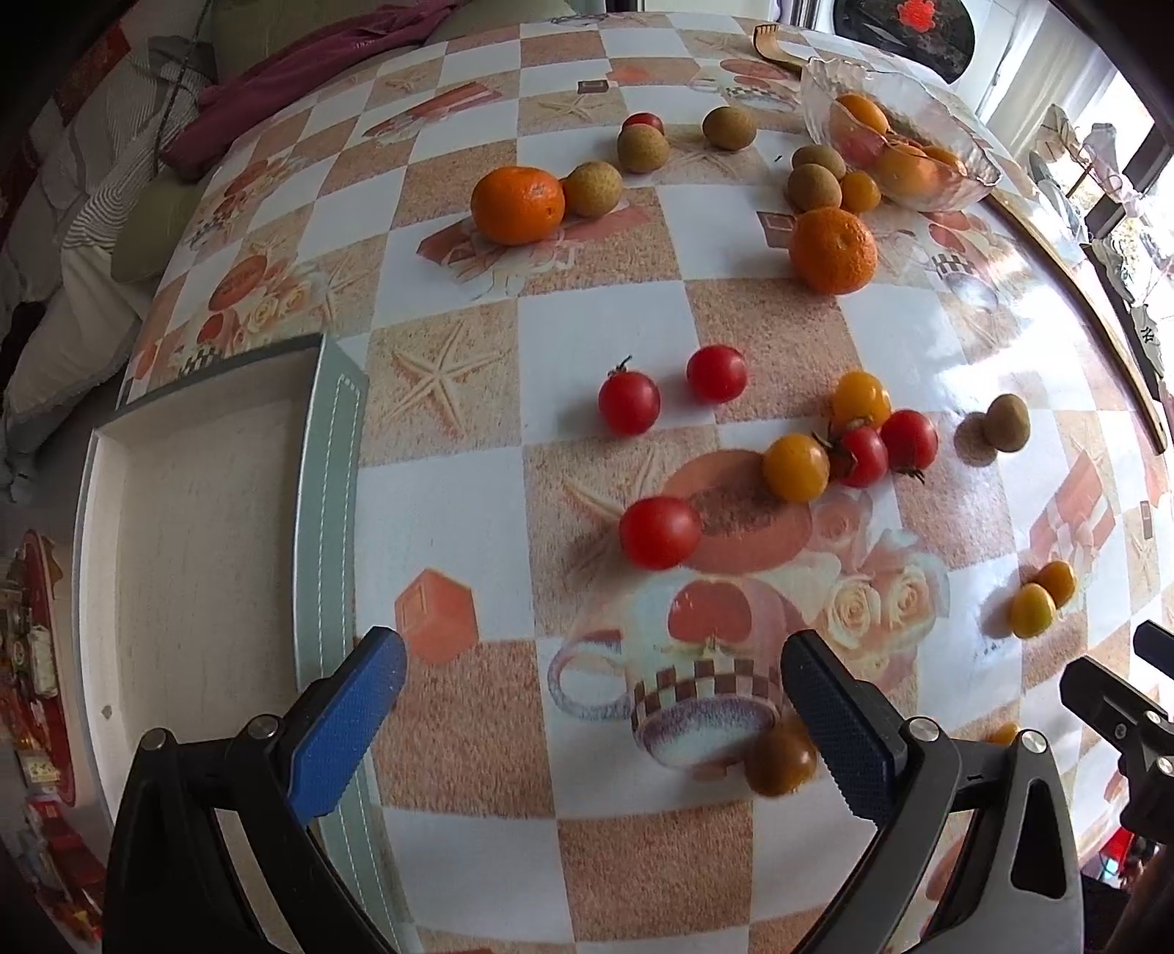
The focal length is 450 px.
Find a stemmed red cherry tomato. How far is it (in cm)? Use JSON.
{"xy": [629, 395], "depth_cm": 13.4}
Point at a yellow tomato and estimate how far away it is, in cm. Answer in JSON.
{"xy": [797, 468], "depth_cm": 12.4}
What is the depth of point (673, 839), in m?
0.117
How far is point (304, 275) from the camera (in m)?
0.180
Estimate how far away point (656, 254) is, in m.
0.164
